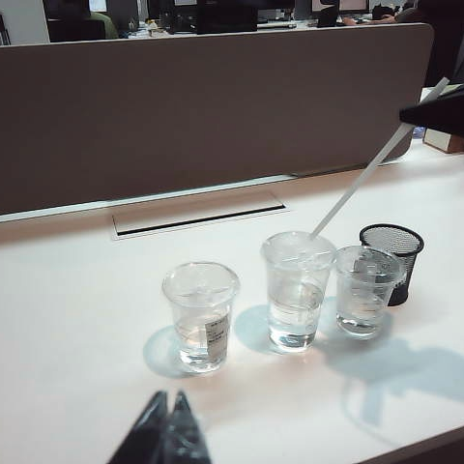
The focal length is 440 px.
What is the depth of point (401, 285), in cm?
67.9
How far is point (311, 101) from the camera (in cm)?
101.3
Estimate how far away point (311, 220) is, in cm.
93.0
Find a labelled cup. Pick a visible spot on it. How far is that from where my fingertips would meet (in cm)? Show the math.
Where the fingertips would meet: pixel (170, 408), depth ≈ 9.5 cm
Labelled cup: pixel (201, 289), depth ≈ 53.0 cm
Ahead = object depth − fingertip depth = 53.0 − 9.5 = 43.5 cm
Right of the fingertips ≈ -0.5 cm
Down from the fingertips ≈ 3.0 cm
Total distance = √(ahead² + right² + down²) = √(43.5² + (-0.5)² + 3.0²) = 43.6 cm
